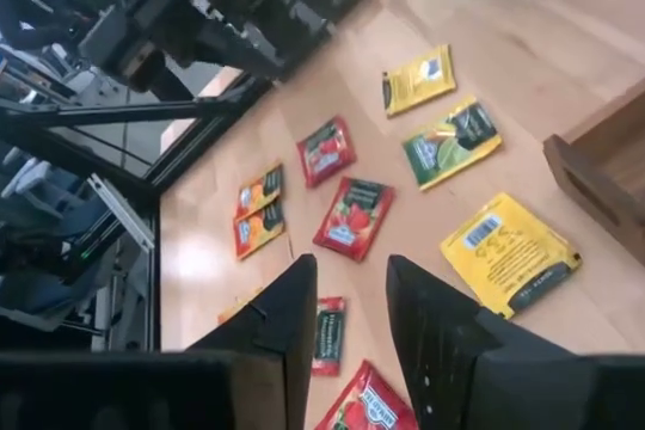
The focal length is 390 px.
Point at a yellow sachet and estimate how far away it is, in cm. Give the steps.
Position in the image: (513, 258)
Opposite edges: (475, 215), (543, 294)
Size in pixels = √((543 − 475)² + (294 − 215)²) = 104 px
Actual size ≈ 7.4 cm
Depth = focal length × actual size ÷ size in pixels = 390 × 7.4 ÷ 104 = 27.8 cm
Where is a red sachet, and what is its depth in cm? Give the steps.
Position in the image: (345, 234)
Opposite edges: (338, 251), (370, 182)
Size in pixels = √((370 − 338)² + (251 − 182)²) = 76 px
Actual size ≈ 7.4 cm
Depth = focal length × actual size ÷ size in pixels = 390 × 7.4 ÷ 76 = 38.0 cm
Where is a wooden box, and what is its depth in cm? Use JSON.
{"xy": [626, 159], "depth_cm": 24.0}
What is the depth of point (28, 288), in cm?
177.6
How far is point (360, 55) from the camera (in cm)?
48.1
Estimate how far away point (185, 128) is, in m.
0.743
